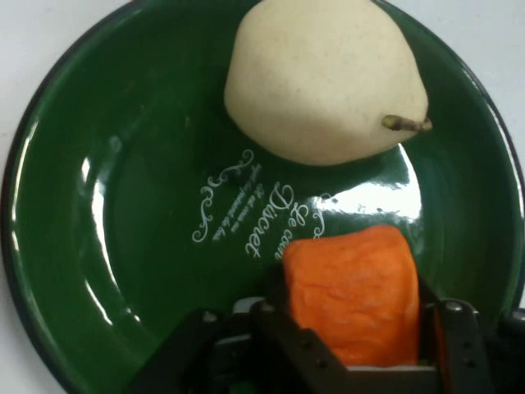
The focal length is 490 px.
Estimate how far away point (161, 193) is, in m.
0.235
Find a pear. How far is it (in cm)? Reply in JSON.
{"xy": [320, 78], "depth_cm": 19.3}
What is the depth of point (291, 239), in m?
0.236
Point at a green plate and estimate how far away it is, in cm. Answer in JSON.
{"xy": [124, 246], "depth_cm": 22.6}
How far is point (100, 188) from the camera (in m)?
0.228
